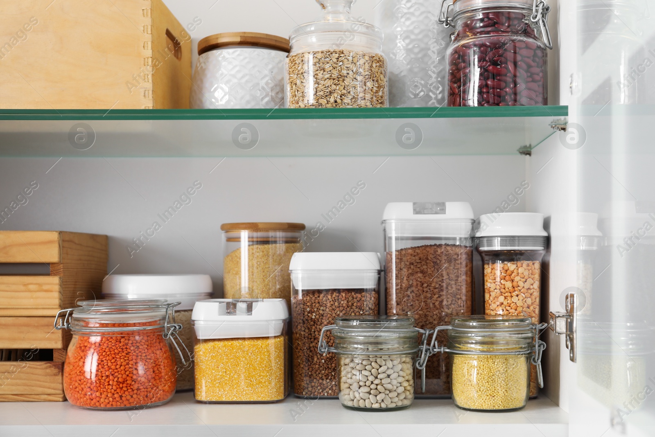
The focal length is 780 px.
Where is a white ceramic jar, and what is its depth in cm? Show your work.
Pixel: (239, 71)
Edges: (193, 83), (283, 60)
Size in the image = √((283 - 193)² + (83 - 60)²) = 93 px
Actual size ≈ 11.2 cm
Depth = focal length · actual size / size in the image = 780 · 11.2 / 93 = 93.9 cm
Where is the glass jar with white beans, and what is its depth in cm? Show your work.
Pixel: (376, 360)
Edges: (353, 317), (401, 407)
Size in the image = √((401 - 353)² + (407 - 317)²) = 102 px
Actual size ≈ 11.1 cm
Depth = focal length · actual size / size in the image = 780 · 11.1 / 102 = 84.9 cm
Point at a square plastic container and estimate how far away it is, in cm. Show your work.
Pixel: (322, 307)
Edges: (303, 395), (344, 252)
Size in the image = √((344 - 303)² + (395 - 252)²) = 149 px
Actual size ≈ 17.2 cm
Depth = focal length · actual size / size in the image = 780 · 17.2 / 149 = 90.0 cm
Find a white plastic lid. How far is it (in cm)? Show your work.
Pixel: (159, 288)
Edges: (102, 286), (211, 289)
Size in the image = √((211 - 102)² + (289 - 286)²) = 109 px
Actual size ≈ 13.2 cm
Depth = focal length · actual size / size in the image = 780 · 13.2 / 109 = 94.5 cm
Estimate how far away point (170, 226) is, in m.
1.041
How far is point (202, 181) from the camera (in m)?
1.046
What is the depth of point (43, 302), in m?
0.899
